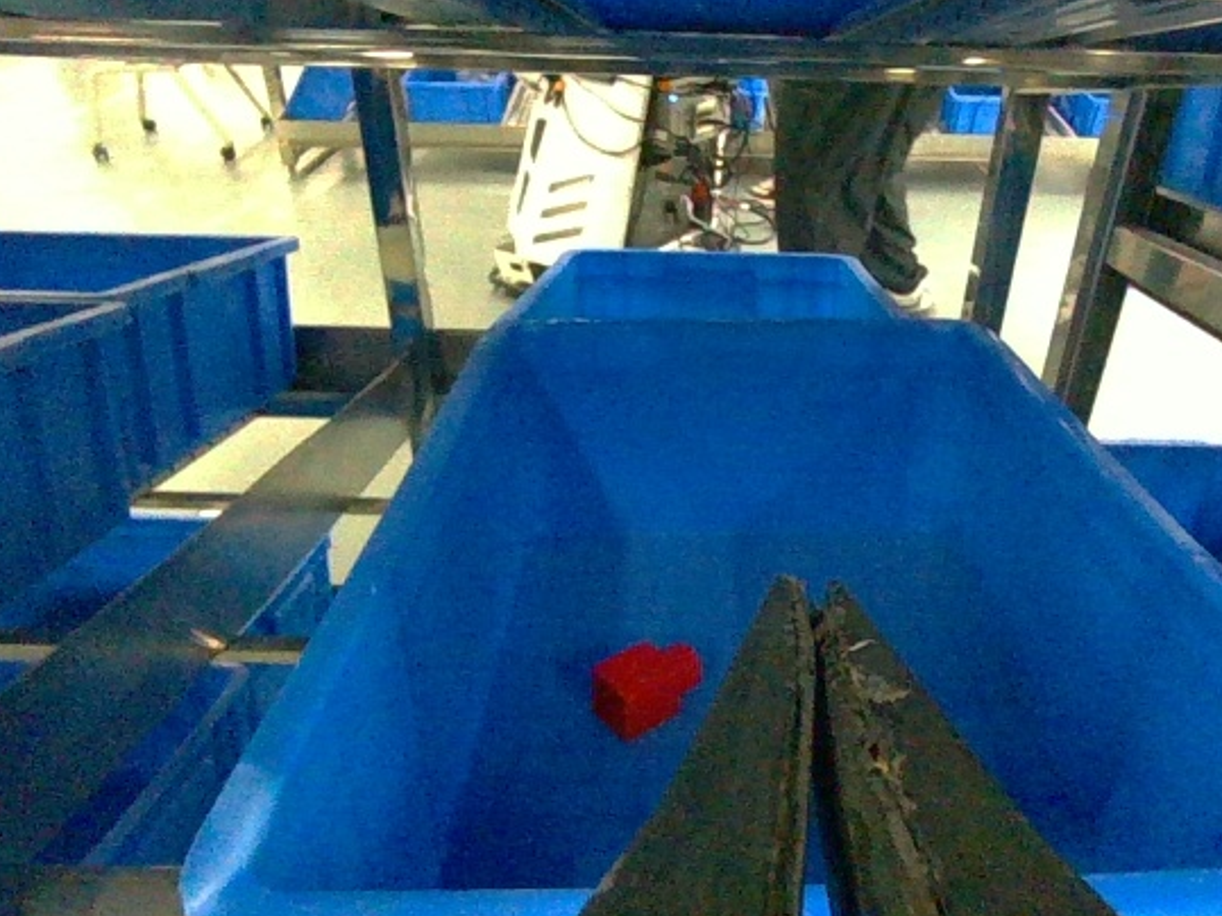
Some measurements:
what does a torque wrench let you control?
how tightly a bolt is turned
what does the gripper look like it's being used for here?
picking an item from a bin
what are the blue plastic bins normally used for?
storing and sorting items
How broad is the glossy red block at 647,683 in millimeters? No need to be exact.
roughly 43 millimetres
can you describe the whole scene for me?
a dark two-fingered gripper reaches into a blue plastic bin holding a small red object. the bin sits on a metal rack with more blue bins around it. in the background there's a person in dark pants, a white machine with cables, and more bins on another rack.
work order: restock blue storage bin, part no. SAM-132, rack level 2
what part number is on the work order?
the part number is SAM-132.
